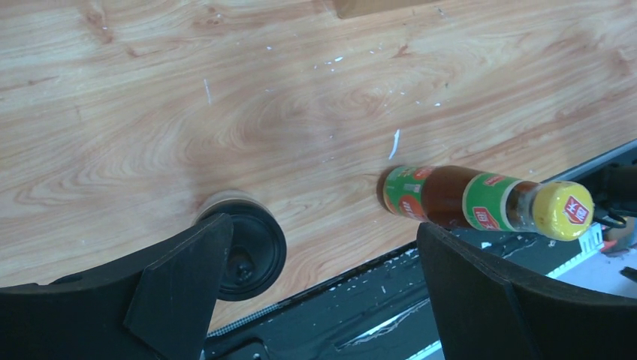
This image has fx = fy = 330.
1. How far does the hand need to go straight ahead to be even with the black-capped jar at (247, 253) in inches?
about 0.5 inches
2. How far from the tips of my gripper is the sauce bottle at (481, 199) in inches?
about 4.9 inches
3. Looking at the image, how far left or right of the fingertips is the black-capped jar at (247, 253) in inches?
1.8 inches left
